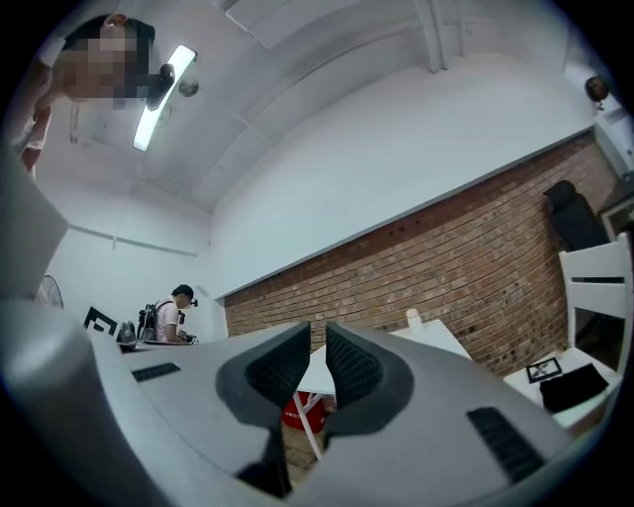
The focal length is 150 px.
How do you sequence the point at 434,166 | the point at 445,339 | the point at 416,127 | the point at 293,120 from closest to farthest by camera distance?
the point at 445,339 < the point at 434,166 < the point at 416,127 < the point at 293,120

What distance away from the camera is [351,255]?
1.093 metres

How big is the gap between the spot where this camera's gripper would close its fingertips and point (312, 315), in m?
1.159

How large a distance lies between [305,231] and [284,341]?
1118 millimetres

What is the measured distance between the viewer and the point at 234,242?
5.806ft

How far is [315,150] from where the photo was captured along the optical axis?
1.314 meters

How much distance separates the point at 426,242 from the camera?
83.3 centimetres

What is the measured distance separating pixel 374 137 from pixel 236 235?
6.031 ft

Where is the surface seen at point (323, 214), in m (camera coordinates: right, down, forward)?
(0.041, -0.265, 1.119)

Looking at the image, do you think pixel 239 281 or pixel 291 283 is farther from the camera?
pixel 239 281

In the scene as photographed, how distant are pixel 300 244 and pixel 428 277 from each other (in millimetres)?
930

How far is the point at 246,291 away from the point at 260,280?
15.97 inches

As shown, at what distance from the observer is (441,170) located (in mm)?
714

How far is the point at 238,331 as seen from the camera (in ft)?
5.403

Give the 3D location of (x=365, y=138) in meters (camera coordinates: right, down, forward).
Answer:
(0.389, -0.923, 1.046)

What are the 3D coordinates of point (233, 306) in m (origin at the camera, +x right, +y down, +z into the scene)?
(-1.143, 0.774, 1.792)

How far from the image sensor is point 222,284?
176.0 cm

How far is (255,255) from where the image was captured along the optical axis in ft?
4.828

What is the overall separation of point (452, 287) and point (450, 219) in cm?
42.9

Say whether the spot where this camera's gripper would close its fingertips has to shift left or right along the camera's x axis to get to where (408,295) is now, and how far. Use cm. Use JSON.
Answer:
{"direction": "right", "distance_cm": 57.2}

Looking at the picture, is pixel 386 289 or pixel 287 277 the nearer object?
pixel 386 289

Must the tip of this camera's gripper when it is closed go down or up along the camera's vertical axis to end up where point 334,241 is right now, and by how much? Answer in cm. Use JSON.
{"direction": "up", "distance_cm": 10.9}

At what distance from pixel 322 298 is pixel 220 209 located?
2325 mm

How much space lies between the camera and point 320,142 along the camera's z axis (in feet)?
4.275

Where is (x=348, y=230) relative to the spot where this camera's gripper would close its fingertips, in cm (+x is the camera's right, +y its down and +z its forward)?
(20.9, -18.1, 88.1)

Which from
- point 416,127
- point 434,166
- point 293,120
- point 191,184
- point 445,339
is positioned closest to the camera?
point 445,339

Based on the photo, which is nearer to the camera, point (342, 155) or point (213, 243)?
point (342, 155)
